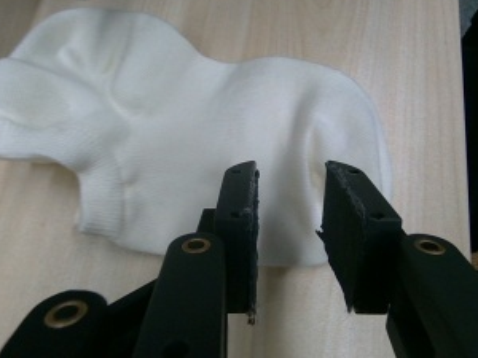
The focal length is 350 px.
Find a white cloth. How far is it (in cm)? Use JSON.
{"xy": [112, 104], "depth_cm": 14.1}
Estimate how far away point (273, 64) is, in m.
0.152
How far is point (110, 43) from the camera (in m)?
0.150
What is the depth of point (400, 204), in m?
0.145
